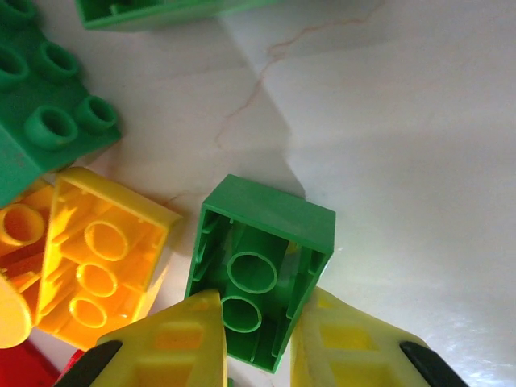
Question: To centre the yellow brick at (106, 267) in the photo, should the camera be panned left or right?
Answer: left

Question: Suppose something hits the green brick at (262, 243) on the side next to the yellow brick at (106, 267). Does the green brick at (262, 243) move right or left in the image?
Answer: right

